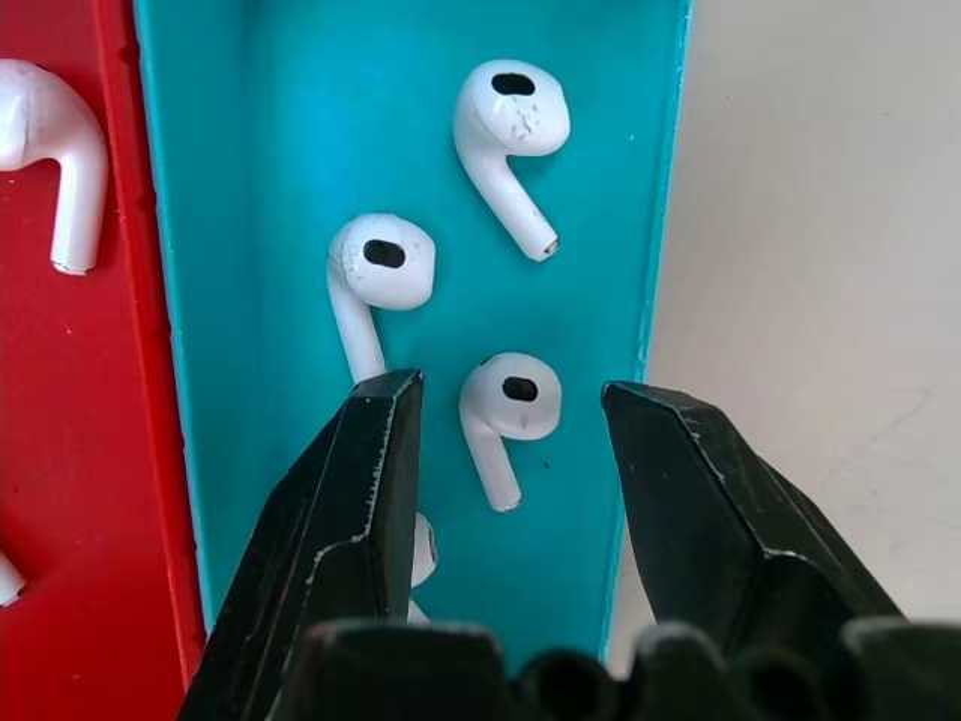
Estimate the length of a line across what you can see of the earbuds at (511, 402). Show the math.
Real size ≈ 2.4 cm
Edges: (478, 471), (534, 358)
Size in the image = √((534 - 478)² + (471 - 358)²) = 126 px
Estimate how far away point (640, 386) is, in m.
0.103
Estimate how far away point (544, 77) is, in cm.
9.0
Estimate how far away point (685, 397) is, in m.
0.093
